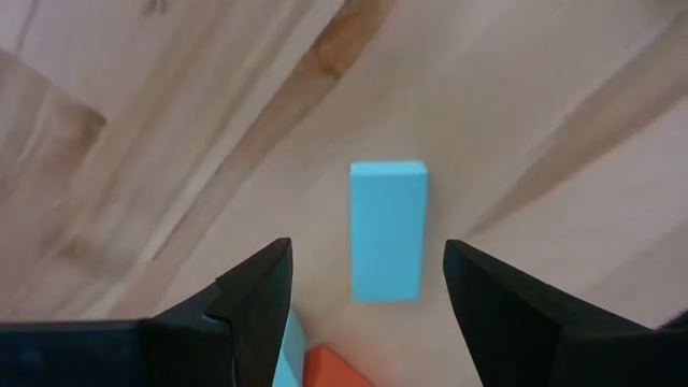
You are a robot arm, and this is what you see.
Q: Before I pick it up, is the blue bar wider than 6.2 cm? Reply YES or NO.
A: NO
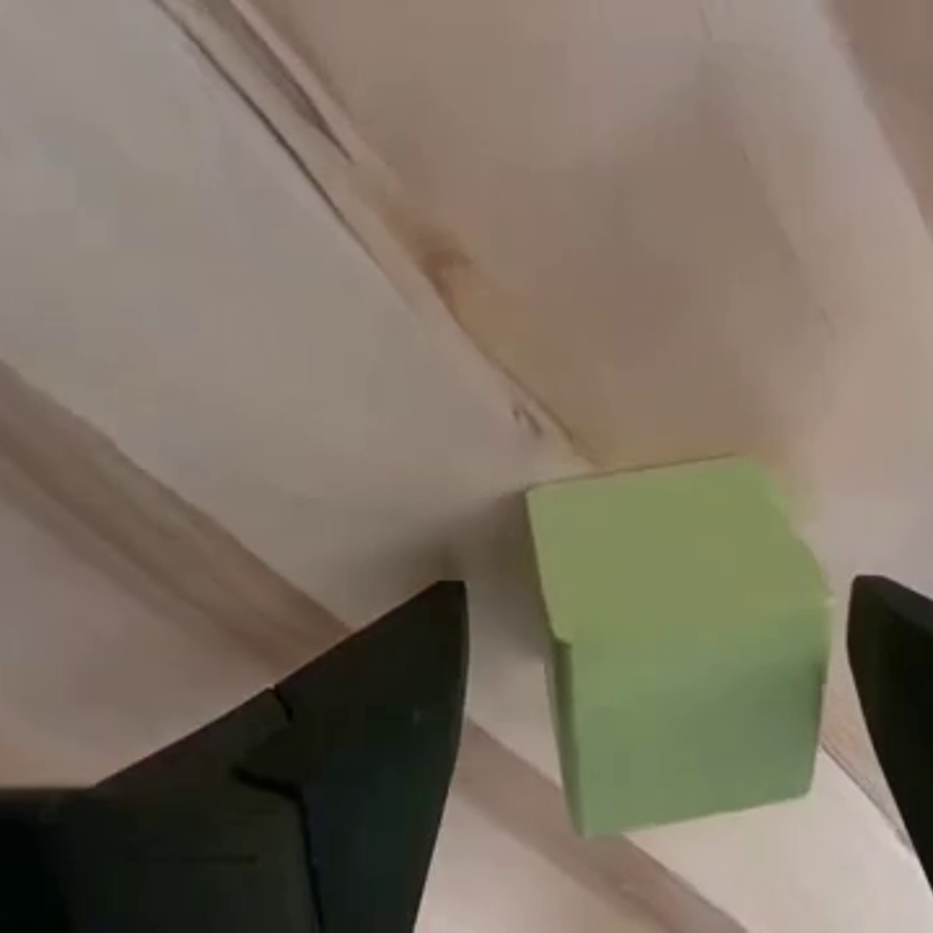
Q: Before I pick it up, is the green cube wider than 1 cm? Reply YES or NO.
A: YES
